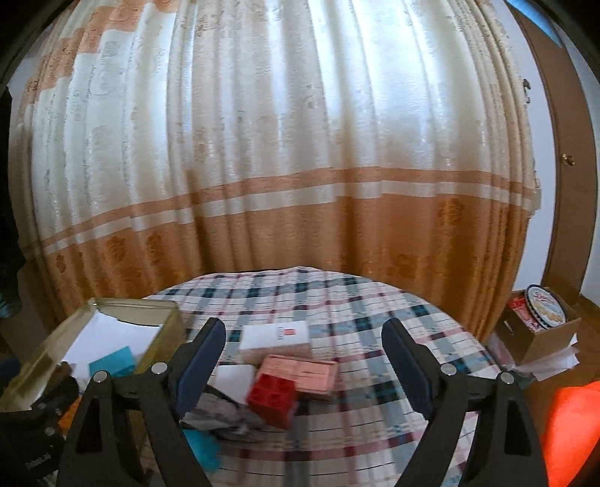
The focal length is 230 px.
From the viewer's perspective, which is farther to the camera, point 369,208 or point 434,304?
point 434,304

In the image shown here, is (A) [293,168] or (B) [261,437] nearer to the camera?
(B) [261,437]

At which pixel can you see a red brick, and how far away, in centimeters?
[271,399], 15.0 centimeters

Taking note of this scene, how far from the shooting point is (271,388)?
160 mm

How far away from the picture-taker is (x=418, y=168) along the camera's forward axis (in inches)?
18.01

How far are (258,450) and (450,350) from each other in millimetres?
214

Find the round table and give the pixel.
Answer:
(431, 337)

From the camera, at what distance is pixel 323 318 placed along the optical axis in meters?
0.30

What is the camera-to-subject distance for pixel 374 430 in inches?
5.58

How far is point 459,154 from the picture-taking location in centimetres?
45.2

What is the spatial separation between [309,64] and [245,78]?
13.3 centimetres

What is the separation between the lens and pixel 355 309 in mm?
304

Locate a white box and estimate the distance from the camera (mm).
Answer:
(275, 335), 241 mm

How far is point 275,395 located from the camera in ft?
0.50

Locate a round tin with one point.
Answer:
(543, 318)

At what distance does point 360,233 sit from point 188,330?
1.234ft

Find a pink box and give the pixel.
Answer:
(303,372)

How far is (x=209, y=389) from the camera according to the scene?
0.15 metres

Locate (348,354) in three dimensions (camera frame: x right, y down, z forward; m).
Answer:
(0.050, 0.106, 0.234)

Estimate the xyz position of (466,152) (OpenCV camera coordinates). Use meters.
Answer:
(0.413, -0.267, 0.425)

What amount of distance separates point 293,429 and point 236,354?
0.394ft

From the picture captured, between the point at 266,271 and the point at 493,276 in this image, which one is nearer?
the point at 266,271

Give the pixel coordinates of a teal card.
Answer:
[200,447]
